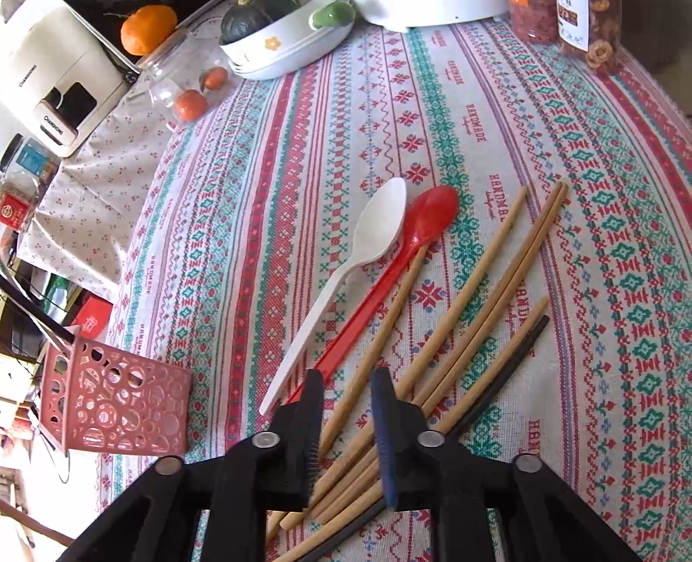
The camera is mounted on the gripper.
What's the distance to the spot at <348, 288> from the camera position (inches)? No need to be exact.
7 inches from the camera.
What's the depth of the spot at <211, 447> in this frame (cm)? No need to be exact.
I'd estimate 19 centimeters.
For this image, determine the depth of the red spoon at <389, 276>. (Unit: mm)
About 180 millimeters.
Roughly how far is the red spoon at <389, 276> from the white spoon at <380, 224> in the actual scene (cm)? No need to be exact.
About 3 centimeters, straight-line.
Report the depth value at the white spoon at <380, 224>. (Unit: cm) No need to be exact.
It's about 19 centimeters away.
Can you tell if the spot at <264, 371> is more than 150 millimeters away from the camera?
yes
